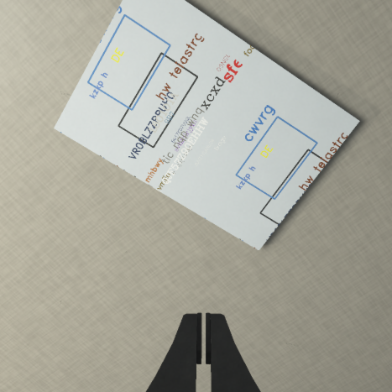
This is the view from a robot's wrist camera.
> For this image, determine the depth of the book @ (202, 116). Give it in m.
0.39 m
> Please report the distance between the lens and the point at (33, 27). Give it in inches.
15 in
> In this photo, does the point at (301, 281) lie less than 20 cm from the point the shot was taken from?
no
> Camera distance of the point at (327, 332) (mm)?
477 mm
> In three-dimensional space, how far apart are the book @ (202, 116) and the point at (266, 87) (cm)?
6 cm
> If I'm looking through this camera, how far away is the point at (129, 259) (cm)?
45 cm
